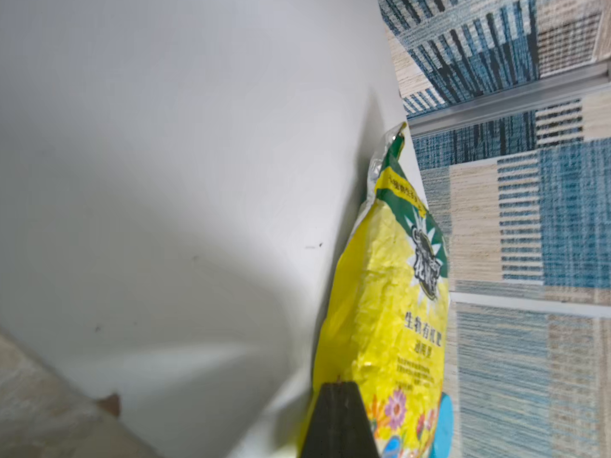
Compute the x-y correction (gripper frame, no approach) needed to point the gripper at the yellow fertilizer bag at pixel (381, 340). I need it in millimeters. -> right by 15 mm, up by 4 mm
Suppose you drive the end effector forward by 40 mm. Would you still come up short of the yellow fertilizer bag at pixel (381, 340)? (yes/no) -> no
